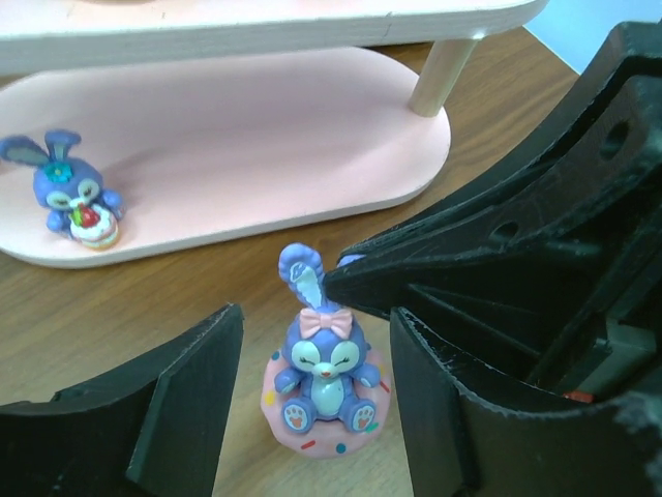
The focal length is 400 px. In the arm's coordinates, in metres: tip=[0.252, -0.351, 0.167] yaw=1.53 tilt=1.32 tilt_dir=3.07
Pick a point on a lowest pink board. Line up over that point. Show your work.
Lowest pink board: at (260, 135)
Going straight down, the gripper lands at: (310, 331)
Error right in the picture: about -0.039 m
Error up in the picture: about 0.194 m
Picture right, in the arm's axes = (cos(yaw), sin(yaw)) = (cos(1.53), sin(1.53)) = (0.041, 0.999)
Picture up, in the arm's axes = (-sin(yaw), cos(yaw)) = (-0.999, 0.041)
Move = error right * picture right + error up * picture up = -0.039 * (0.041, 0.999) + 0.194 * (-0.999, 0.041) = (-0.195, -0.031) m
New position = tip + move = (0.252, -0.351) + (-0.195, -0.031) = (0.057, -0.382) m
Distance to move = sqrt((-0.195)^2 + (-0.031)^2) = 0.197 m
Lined up to begin with (within 0.02 m)? 0.197 >= 0.02, so no
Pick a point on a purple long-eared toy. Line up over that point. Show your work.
Purple long-eared toy: at (326, 375)
Going straight down, the gripper lands at: (310, 331)
Error right in the picture: about 0.008 m
Error up in the picture: about -0.015 m
Picture right, in the arm's axes = (cos(yaw), sin(yaw)) = (cos(1.53), sin(1.53)) = (0.041, 0.999)
Picture up, in the arm's axes = (-sin(yaw), cos(yaw)) = (-0.999, 0.041)
Move = error right * picture right + error up * picture up = 0.008 * (0.041, 0.999) + (-0.015) * (-0.999, 0.041) = (0.015, 0.007) m
New position = tip + move = (0.252, -0.351) + (0.015, 0.007) = (0.267, -0.344) m
Distance to move = sqrt(0.015^2 + 0.007^2) = 0.017 m
Lined up to begin with (within 0.02 m)? 0.017 < 0.02, so yes
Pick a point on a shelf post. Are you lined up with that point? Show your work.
Shelf post: at (439, 75)
Going straight down, the gripper lands at: (310, 331)
Error right in the picture: about 0.103 m
Error up in the picture: about 0.236 m
Picture right, in the arm's axes = (cos(yaw), sin(yaw)) = (cos(1.53), sin(1.53)) = (0.041, 0.999)
Picture up, in the arm's axes = (-sin(yaw), cos(yaw)) = (-0.999, 0.041)
Move = error right * picture right + error up * picture up = 0.103 * (0.041, 0.999) + 0.236 * (-0.999, 0.041) = (-0.232, 0.113) m
New position = tip + move = (0.252, -0.351) + (-0.232, 0.113) = (0.020, -0.238) m
Distance to move = sqrt((-0.232)^2 + 0.113^2) = 0.258 m
Lined up (within 0.02 m)? 0.258 >= 0.02, so no
